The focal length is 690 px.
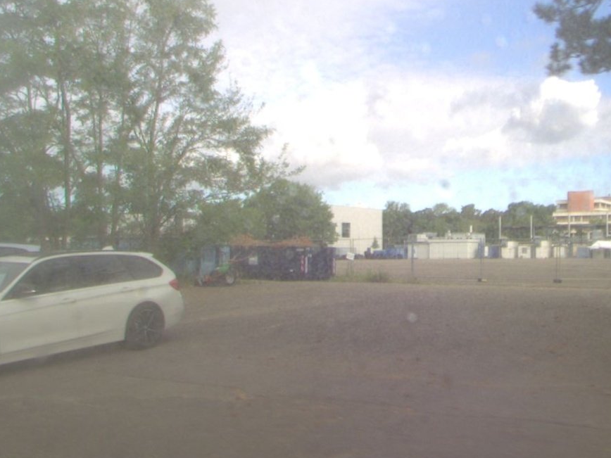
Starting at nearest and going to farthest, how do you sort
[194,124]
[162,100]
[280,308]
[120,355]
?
[120,355]
[280,308]
[194,124]
[162,100]

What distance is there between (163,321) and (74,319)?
60.2 inches

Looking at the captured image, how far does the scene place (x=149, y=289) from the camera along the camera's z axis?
10563 millimetres

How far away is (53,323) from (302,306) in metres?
7.16

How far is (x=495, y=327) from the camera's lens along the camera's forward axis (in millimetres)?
11224

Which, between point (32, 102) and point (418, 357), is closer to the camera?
point (418, 357)

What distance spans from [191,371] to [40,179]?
9.40 meters

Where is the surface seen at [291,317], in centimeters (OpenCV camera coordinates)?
(-23, 164, 1336)

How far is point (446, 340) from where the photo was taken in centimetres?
1011

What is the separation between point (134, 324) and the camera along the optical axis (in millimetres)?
10244

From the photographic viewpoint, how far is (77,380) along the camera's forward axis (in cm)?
840

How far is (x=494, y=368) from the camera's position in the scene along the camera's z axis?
8.02m

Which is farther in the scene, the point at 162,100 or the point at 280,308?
the point at 162,100

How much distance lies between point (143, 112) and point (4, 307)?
13.9m

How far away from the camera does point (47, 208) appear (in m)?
20.7

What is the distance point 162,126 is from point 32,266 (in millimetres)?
17196

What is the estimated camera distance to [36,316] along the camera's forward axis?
9.06 metres

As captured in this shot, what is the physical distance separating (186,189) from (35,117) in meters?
7.87

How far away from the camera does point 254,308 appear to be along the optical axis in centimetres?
1538

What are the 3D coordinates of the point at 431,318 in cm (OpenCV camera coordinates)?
(235, 160, 1257)

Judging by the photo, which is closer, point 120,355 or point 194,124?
point 120,355

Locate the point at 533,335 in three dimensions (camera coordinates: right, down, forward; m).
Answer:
(3.48, 1.57, 10.18)

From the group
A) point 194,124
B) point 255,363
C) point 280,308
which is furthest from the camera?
point 194,124
